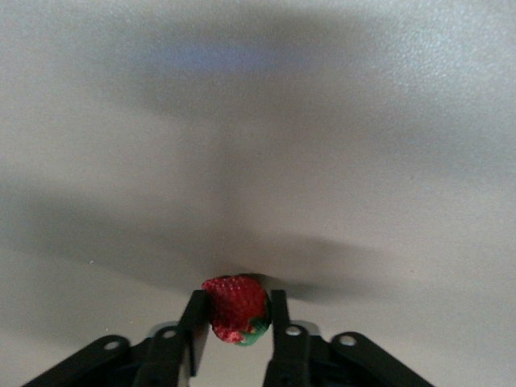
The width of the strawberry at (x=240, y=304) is 3 cm.
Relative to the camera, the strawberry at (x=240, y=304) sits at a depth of 14 cm.
